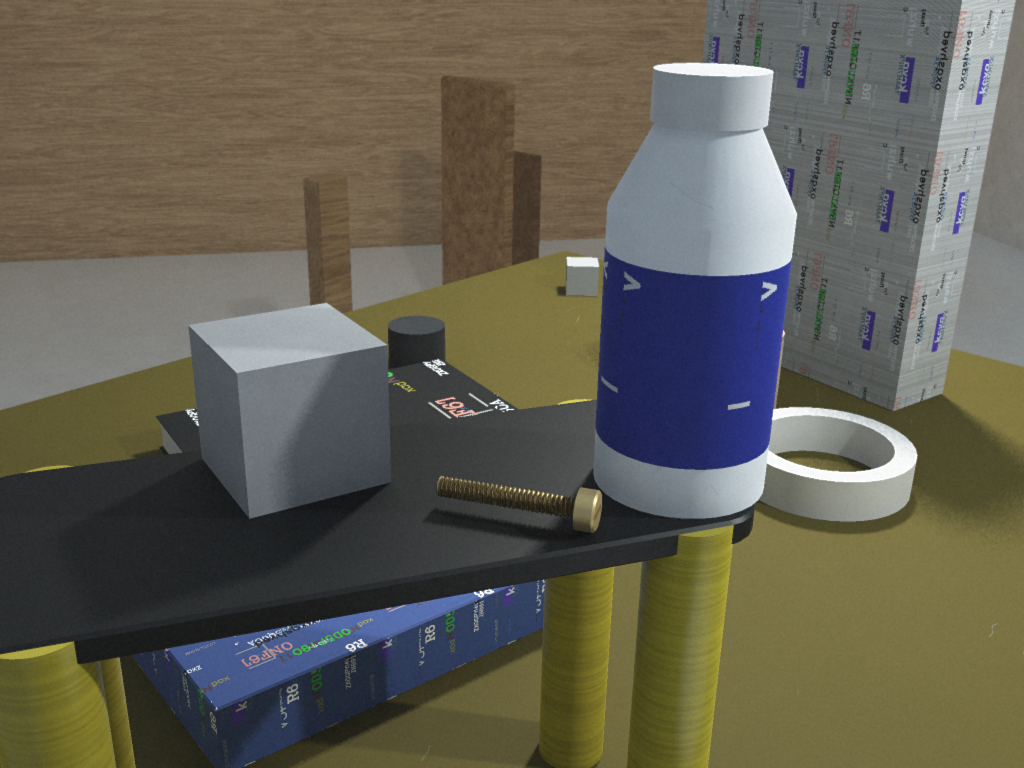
<question>Please tell me the depth of the block at (582, 276) as seen from the camera. (in millimetres) Reply in plain English.</question>
<answer>The block at (582, 276) has a depth from the camera of 937 mm.</answer>
<question>Checking: how far is point (960, 70) from my camera right now, in millimetres? Reply in plain English.</question>
<answer>The estimated depth of point (960, 70) from the camera is 641 mm.</answer>
<question>For this photo, is the cap at (415, 340) or point (183, 251) closer to the camera? Reply in plain English.</question>
<answer>Weighing the cap at (415, 340) against point (183, 251) for camera distance, the nearer is the cap at (415, 340).</answer>
<question>How far away does the cube at (291, 406) sit from the point where this was shot, in millimetres? Reply in plain English.</question>
<answer>The distance from the camera to the cube at (291, 406) is 284 mm.</answer>
<question>Looking at this photo, what's the depth of point (557, 510), in millimetres? Reply in plain English.</question>
<answer>The distance between the lens and point (557, 510) is 284 mm.</answer>
